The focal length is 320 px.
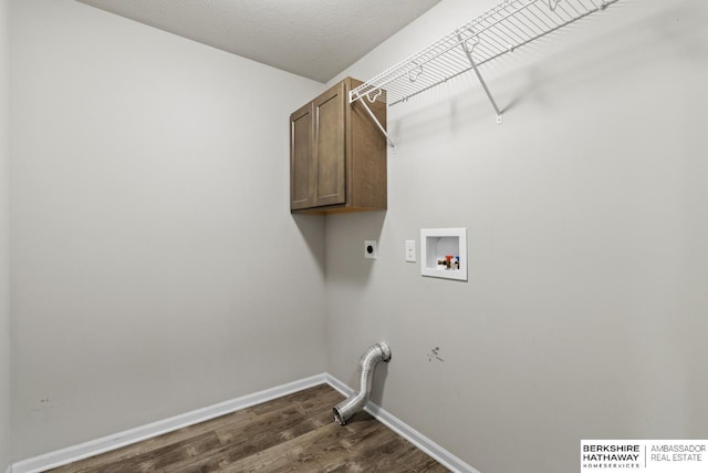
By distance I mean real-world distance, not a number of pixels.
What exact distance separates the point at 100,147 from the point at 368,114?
5.06ft

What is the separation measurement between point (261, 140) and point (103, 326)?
4.99 ft

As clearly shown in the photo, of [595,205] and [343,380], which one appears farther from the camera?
[343,380]

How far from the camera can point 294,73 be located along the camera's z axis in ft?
8.27

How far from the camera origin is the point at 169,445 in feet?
6.05

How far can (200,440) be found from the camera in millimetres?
1894

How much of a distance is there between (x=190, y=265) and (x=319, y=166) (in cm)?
105

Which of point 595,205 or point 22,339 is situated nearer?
point 595,205

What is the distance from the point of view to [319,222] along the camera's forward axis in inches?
104

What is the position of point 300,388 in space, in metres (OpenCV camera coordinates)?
(-0.42, 1.18, 2.51)

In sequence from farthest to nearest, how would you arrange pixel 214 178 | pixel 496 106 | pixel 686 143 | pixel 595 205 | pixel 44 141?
pixel 214 178 > pixel 44 141 > pixel 496 106 > pixel 595 205 > pixel 686 143

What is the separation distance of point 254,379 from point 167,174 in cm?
152

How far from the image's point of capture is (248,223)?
7.55 feet

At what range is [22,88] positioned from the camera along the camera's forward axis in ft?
5.35

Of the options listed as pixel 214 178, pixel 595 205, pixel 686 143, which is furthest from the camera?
pixel 214 178

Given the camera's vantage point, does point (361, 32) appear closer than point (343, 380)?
Yes

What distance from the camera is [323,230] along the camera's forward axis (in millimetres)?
2674

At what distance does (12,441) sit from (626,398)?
272cm

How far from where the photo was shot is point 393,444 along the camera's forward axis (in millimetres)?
1837

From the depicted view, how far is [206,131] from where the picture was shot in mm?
2141

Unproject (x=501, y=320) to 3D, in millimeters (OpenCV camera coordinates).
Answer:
(663, 377, 1447)

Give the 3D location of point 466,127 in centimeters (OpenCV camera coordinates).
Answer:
(55, -53, 158)

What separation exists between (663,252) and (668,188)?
20cm
